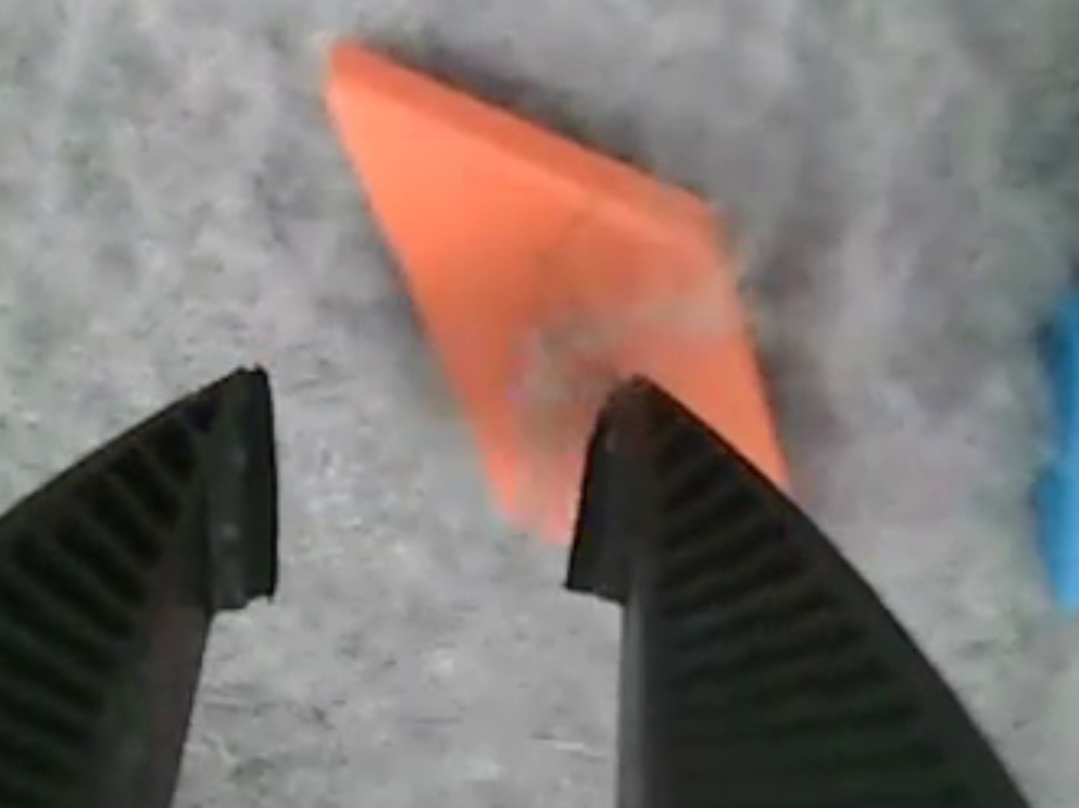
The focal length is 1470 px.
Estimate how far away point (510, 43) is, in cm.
11.9
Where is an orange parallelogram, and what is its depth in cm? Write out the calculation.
Pixel: (565, 275)
Edges: (424, 323), (702, 202)
Apparent span = √((702 - 424)² + (323 - 202)²) = 303 px
True span ≈ 2.5 cm
Distance from the camera = focal length · true span / apparent span = 1470 · 2.5 / 303 = 12.1 cm
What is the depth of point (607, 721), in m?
0.167
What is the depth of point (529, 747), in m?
0.170
